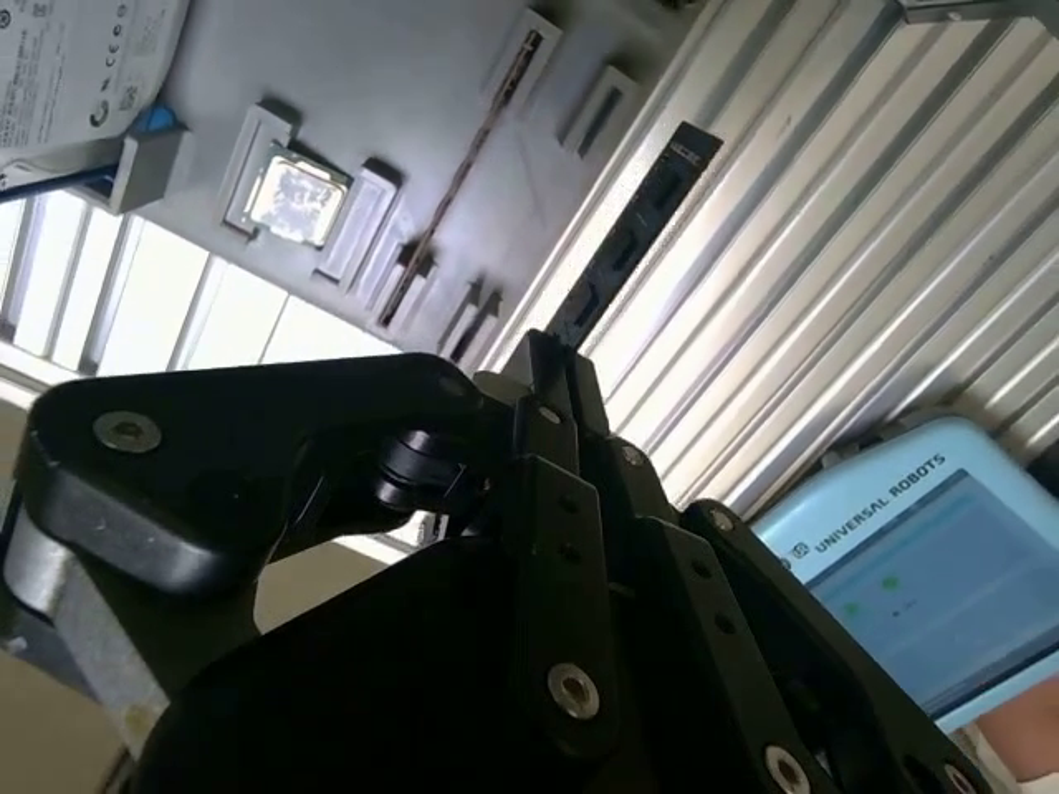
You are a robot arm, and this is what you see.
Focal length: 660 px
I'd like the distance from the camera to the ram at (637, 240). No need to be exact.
14 centimetres
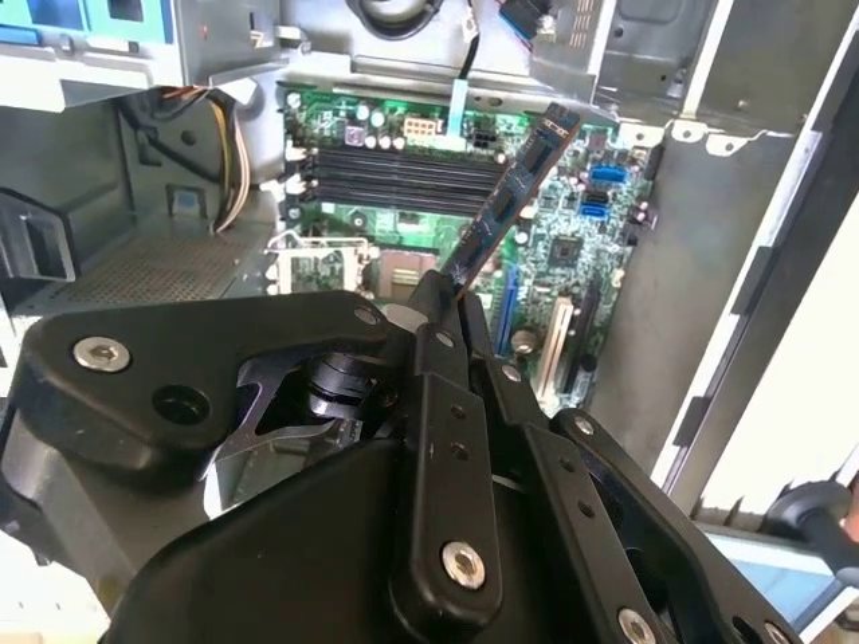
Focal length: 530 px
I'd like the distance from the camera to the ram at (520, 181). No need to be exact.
15 centimetres
